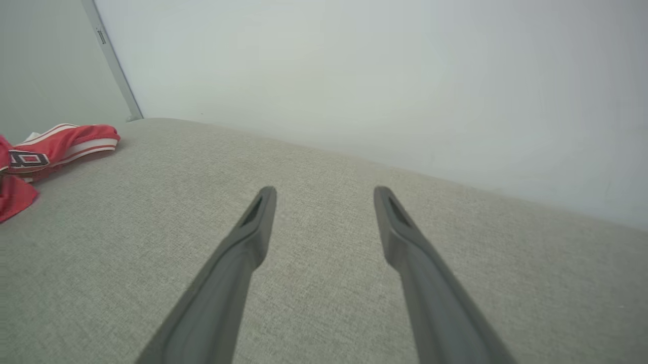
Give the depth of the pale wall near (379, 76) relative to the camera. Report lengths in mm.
About 444 mm.
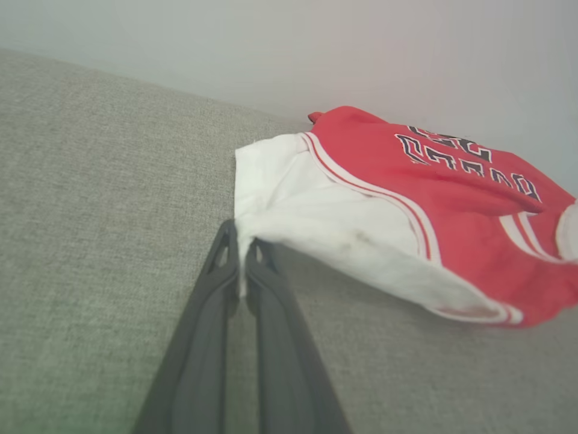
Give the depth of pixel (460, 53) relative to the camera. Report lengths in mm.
About 395 mm.
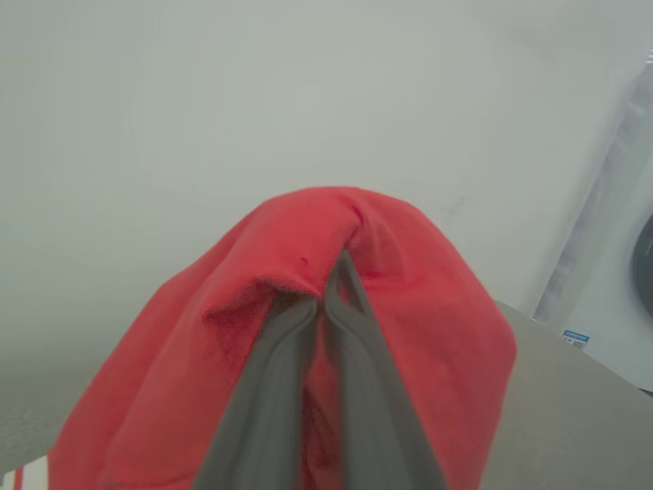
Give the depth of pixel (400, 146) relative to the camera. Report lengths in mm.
About 634 mm.
